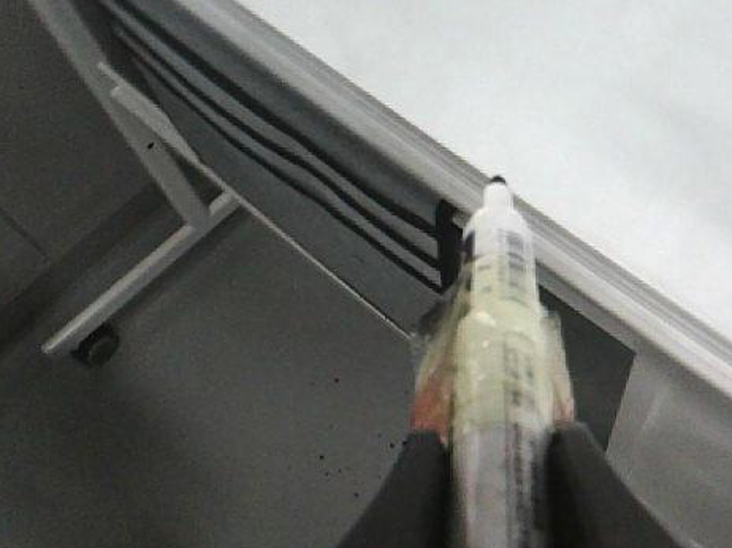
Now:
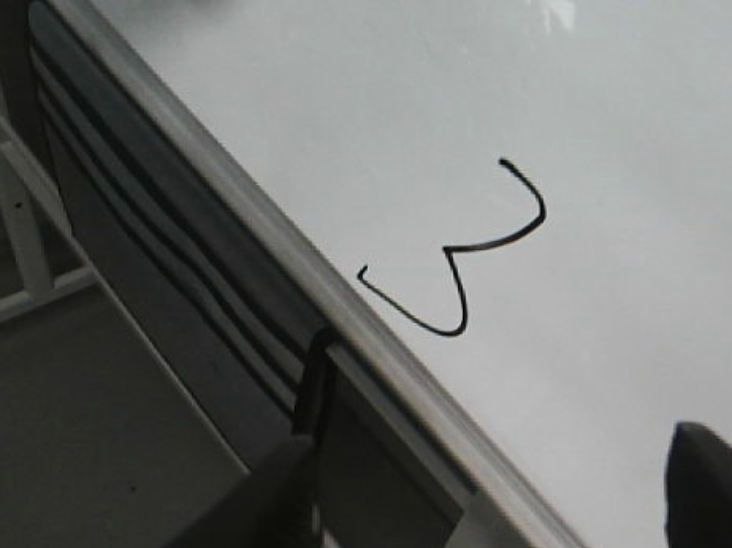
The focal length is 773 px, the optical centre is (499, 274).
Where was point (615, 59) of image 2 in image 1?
out of view
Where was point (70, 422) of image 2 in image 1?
[264, 330]
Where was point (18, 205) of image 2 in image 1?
[150, 146]
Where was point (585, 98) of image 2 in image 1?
out of view
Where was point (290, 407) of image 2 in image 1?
[437, 282]
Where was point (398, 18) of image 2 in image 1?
out of view
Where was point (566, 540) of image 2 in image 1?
out of view
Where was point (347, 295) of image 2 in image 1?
[448, 160]
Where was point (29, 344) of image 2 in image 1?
[208, 270]
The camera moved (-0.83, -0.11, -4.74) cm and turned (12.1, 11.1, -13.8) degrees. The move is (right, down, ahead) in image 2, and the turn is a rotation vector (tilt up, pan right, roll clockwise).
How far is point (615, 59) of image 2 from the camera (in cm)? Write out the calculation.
Same point in image 1: out of view, so can't triangulate
Estimated depth ≈ 31.4 cm
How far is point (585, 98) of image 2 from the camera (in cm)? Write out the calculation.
Same point in image 1: out of view, so can't triangulate
Estimated depth ≈ 32.0 cm
